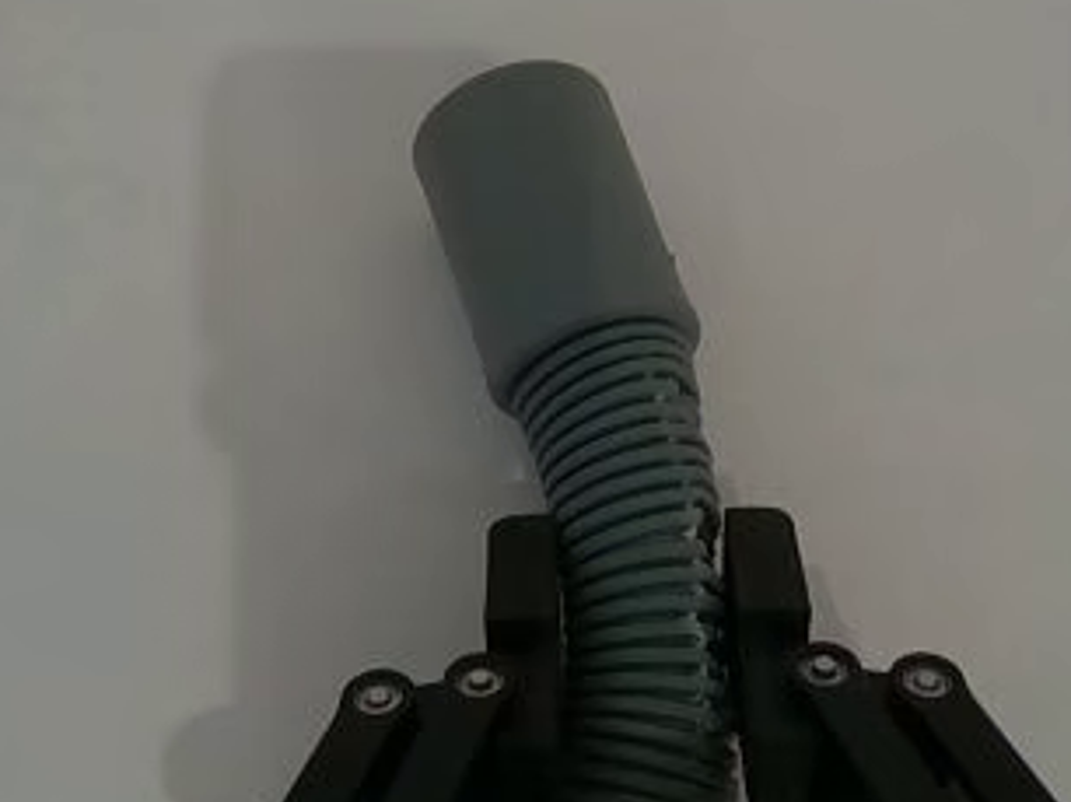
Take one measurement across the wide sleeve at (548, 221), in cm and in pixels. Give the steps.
Physical span ~ 2.6 cm
Edges: (445, 258), (643, 189)
Span in pixels = sqrt((643 - 445)**2 + (258 - 189)**2) = 210 px
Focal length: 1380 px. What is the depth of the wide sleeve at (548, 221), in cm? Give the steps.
Distance from the camera = focal length * physical span / span in pixels = 1380 * 2.6 / 210 = 17.1 cm
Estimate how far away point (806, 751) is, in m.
0.14
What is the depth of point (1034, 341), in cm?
17.1
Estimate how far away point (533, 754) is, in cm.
14.7
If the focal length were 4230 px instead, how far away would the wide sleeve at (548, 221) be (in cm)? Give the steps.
Distance from the camera = focal length * physical span / span in pixels = 4230 * 2.6 / 210 = 52.4 cm
